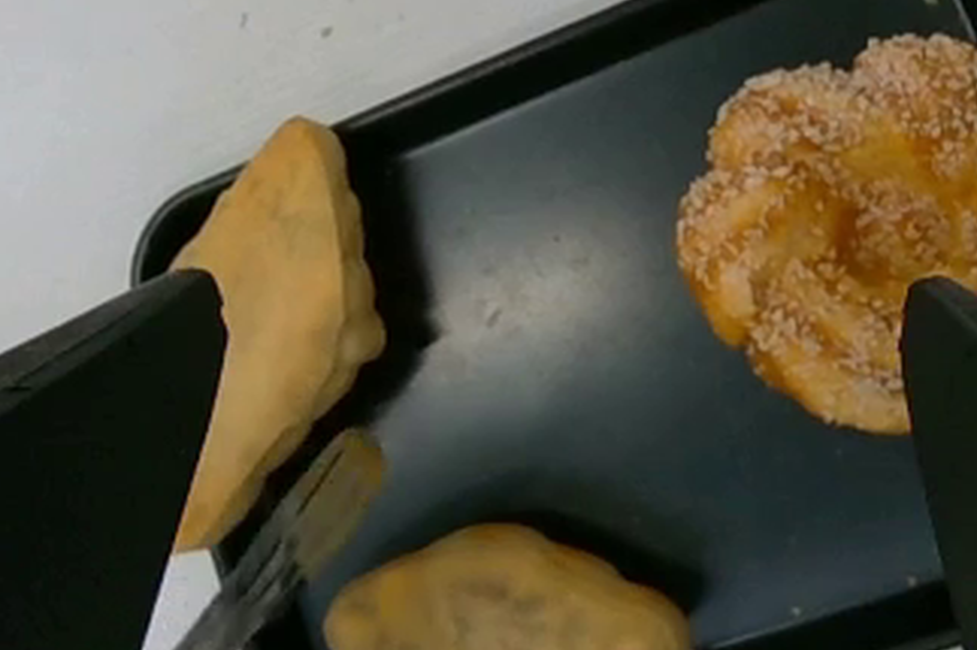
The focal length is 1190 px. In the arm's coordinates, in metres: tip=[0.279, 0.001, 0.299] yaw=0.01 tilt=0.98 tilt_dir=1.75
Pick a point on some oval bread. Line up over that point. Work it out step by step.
Oval bread: at (503, 624)
Spot straight below the gripper: (751, 277)
Error right in the image ≈ -0.089 m
Error up in the image ≈ -0.118 m
Image right, in the arm's axes = (cos(yaw), sin(yaw)) = (cos(0.01), sin(0.01)) = (1.000, 0.010)
Image up, in the arm's axes = (-sin(yaw), cos(yaw)) = (-0.010, 1.000)
Move = error right × image right + error up × image up = -0.089 × (1.000, 0.010) + (-0.118) × (-0.010, 1.000) = (-0.088, -0.119) m
New position = tip + move = (0.279, 0.001) + (-0.088, -0.119) = (0.191, -0.118) m
Distance to move = √((-0.088)² + (-0.119)²) = 0.148 m
Lined up before the move (within 0.02 m)? 0.148 ≥ 0.02, so no
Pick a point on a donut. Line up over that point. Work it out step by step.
Donut: at (914, 164)
Spot straight below the gripper: (751, 277)
Error right in the image ≈ 0.046 m
Error up in the image ≈ 0.034 m
Image right, in the arm's axes = (cos(yaw), sin(yaw)) = (cos(0.01), sin(0.01)) = (1.000, 0.010)
Image up, in the arm's axes = (-sin(yaw), cos(yaw)) = (-0.010, 1.000)
Move = error right × image right + error up × image up = 0.046 × (1.000, 0.010) + 0.034 × (-0.010, 1.000) = (0.046, 0.034) m
New position = tip + move = (0.279, 0.001) + (0.046, 0.034) = (0.325, 0.035) m
Distance to move = √(0.046² + 0.034²) = 0.057 m
Lined up before the move (within 0.02 m)? 0.057 ≥ 0.02, so no
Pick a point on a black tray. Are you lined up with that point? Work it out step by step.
Black tray: at (558, 391)
Spot straight below the gripper: (751, 277)
Error right in the image ≈ -0.080 m
Error up in the image ≈ -0.043 m
Image right, in the arm's axes = (cos(yaw), sin(yaw)) = (cos(0.01), sin(0.01)) = (1.000, 0.010)
Image up, in the arm's axes = (-sin(yaw), cos(yaw)) = (-0.010, 1.000)
Move = error right × image right + error up × image up = -0.080 × (1.000, 0.010) + (-0.043) × (-0.010, 1.000) = (-0.080, -0.044) m
New position = tip + move = (0.279, 0.001) + (-0.080, -0.044) = (0.199, -0.043) m
Distance to move = √((-0.080)² + (-0.044)²) = 0.091 m
Lined up (within 0.02 m)? 0.091 ≥ 0.02, so no
